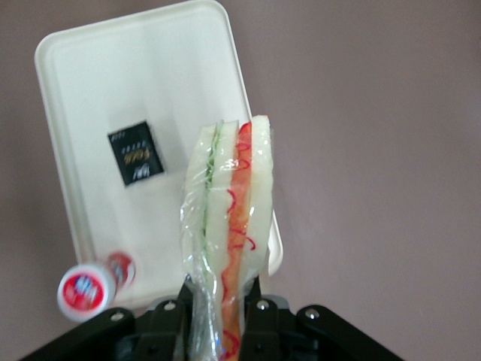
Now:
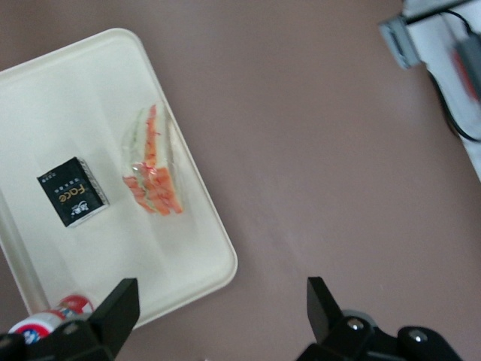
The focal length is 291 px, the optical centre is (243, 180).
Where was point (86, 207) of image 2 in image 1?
[147, 172]
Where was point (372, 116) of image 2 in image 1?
[451, 136]
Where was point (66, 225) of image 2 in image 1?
[126, 184]
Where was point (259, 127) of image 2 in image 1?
[330, 125]
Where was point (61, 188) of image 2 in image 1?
[128, 149]
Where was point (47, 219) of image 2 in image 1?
[108, 175]
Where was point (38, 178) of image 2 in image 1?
[109, 135]
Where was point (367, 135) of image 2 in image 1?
[441, 155]
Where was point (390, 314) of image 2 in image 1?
[423, 342]
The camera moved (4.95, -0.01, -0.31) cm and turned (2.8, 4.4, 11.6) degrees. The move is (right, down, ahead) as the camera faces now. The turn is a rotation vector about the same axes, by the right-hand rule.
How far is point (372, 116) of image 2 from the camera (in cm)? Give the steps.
Match in image 1: (451, 136)
Lens distortion: small
With the camera's turn undone = (451, 136) rotated by (-2.8, -4.4, -11.6) degrees = (407, 116)
Parallax in x = 407 - 372 = 35 px
Pixels from centre = 407 - 243 = 164 px
Depth = (focal length * move right - pixels from centre * move ahead) / parallax = (291 * 4.95 - 164 * (-0.31)) / 35 = (1440.45 - (-50.84)) / 35 = 1491.29 / 35 = 42.6 cm
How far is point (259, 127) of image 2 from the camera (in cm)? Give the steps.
Match in image 1: (330, 125)
Lens distortion: small
With the camera's turn undone = (330, 125) rotated by (-2.8, -4.4, -11.6) degrees = (295, 127)
Parallax in x = 295 - 259 = 36 px
Pixels from centre = 295 - 243 = 52 px
Depth = (focal length * move right - pixels from centre * move ahead) / parallax = (291 * 4.95 - 52 * (-0.31)) / 36 = (1440.45 - (-16.12)) / 36 = 1456.57 / 36 = 40.5 cm
